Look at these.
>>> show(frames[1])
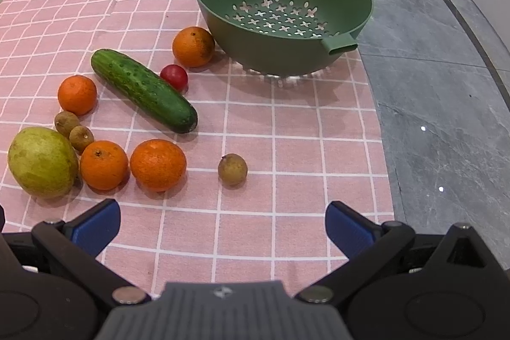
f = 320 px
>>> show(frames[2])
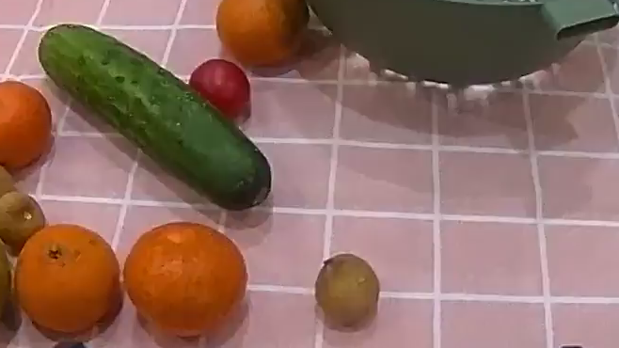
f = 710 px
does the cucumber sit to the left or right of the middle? left
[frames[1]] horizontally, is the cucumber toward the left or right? left
